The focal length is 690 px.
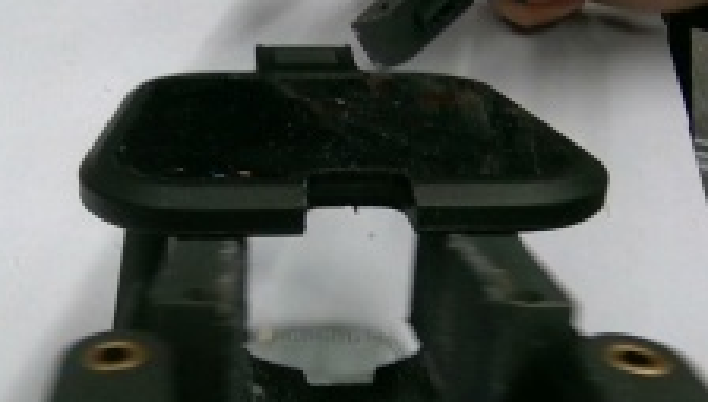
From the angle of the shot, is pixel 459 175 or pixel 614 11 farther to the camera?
pixel 614 11

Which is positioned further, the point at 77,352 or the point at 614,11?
the point at 614,11

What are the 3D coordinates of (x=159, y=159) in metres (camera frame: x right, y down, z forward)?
(-0.029, -0.006, 0.099)

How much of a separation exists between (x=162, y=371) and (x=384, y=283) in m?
0.16

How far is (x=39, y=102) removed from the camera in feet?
0.90

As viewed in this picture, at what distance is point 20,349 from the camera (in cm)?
19.4

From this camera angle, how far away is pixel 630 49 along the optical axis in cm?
33.7

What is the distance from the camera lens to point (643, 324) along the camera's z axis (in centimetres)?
22.5

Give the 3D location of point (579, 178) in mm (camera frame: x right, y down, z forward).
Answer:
(31, -3, 99)

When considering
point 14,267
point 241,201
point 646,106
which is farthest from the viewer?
point 646,106

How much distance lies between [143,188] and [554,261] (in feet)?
0.58

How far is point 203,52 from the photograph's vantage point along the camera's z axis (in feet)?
1.01

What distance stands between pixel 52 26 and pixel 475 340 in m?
0.30

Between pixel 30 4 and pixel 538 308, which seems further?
pixel 30 4

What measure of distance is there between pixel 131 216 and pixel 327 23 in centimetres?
25.6

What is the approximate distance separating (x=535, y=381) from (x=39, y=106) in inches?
9.94

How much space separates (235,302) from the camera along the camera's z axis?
7.8 cm

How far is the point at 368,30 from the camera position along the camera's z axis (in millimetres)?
223

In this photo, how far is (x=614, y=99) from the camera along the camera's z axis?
0.31 metres

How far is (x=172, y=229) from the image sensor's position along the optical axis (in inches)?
3.63

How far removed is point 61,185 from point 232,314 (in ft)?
0.63

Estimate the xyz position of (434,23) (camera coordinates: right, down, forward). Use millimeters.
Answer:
(26, -58, 231)

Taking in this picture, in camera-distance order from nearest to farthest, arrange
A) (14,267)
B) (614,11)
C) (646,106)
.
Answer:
1. (14,267)
2. (646,106)
3. (614,11)
